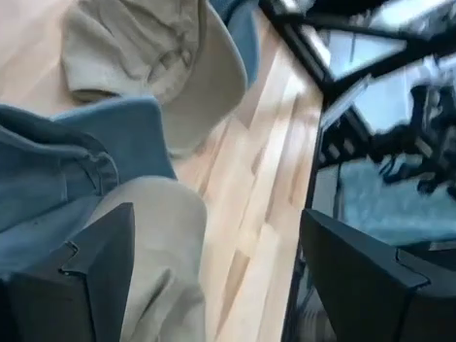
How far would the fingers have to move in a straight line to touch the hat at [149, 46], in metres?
0.354 m in a straight line.
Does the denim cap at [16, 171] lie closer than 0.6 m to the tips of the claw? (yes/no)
Yes.
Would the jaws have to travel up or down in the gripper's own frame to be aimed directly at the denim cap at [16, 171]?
It's down.
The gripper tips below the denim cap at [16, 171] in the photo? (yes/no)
Yes.
